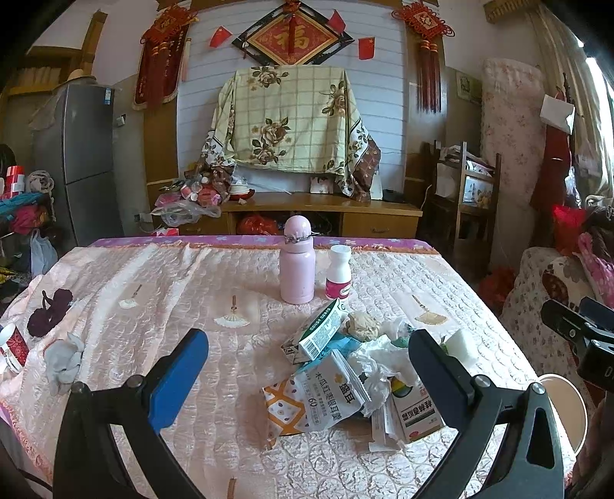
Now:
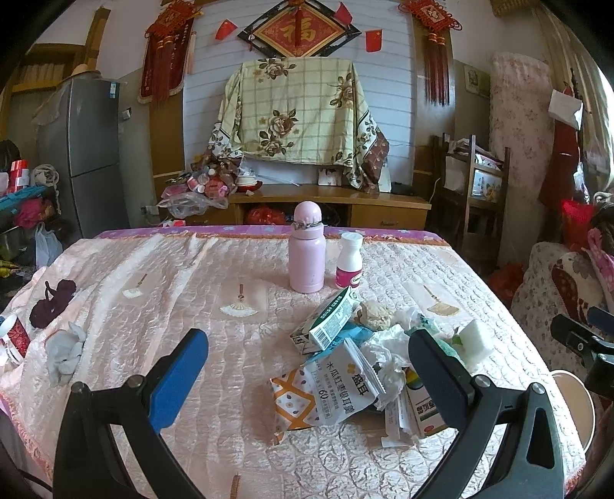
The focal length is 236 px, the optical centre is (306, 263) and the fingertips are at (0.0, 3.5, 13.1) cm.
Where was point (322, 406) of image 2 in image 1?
[311, 413]
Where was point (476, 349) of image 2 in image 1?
[462, 358]
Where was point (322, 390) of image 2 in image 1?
[311, 398]
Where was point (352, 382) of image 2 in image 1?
[339, 390]
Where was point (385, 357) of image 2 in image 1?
[371, 367]
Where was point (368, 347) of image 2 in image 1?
[355, 358]
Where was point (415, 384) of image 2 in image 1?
[401, 391]
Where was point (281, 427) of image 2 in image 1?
[273, 433]
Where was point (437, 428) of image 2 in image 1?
[422, 433]
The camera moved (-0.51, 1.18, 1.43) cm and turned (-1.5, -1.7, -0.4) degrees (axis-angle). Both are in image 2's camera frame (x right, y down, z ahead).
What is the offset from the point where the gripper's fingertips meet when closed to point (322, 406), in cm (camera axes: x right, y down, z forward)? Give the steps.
In image 1: (311, 413)
Lens distortion: too large to triangulate
Estimated depth ≈ 21.0 cm
Right of the camera ≈ 1.6 cm
Down from the camera ≈ 14.6 cm
From the fingertips = (right, down, depth) - fingertips = (1.6, 14.6, 21.0) - (0.0, 3.5, 13.1) = (1.6, 11.1, 7.9) cm
Between the fingers? no
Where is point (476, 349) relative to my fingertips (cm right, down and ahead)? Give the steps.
In image 1: (462, 358)
Lens distortion: too large to triangulate
Estimated depth ≈ 24.3 cm
Right of the camera ≈ 23.1 cm
Down from the camera ≈ 11.7 cm
From the fingertips = (right, down, depth) - fingertips = (23.1, 11.7, 24.3) - (0.0, 3.5, 13.1) = (23.1, 8.2, 11.2) cm
Between the fingers? no
